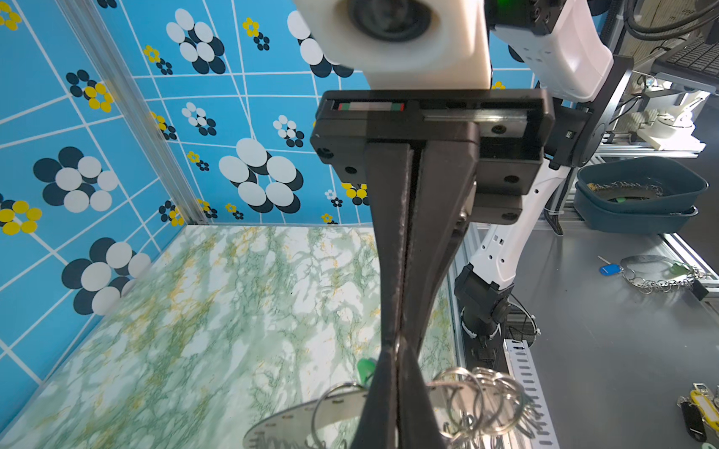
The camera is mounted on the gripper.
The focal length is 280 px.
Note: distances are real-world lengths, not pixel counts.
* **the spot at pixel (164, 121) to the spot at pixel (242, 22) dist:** 0.320 m
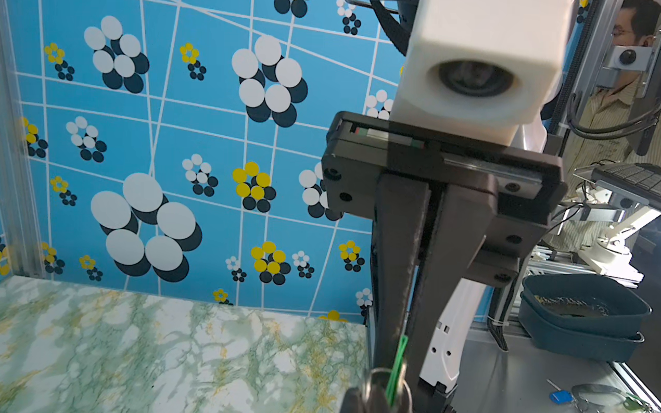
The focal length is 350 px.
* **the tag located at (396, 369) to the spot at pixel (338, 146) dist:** 0.080 m
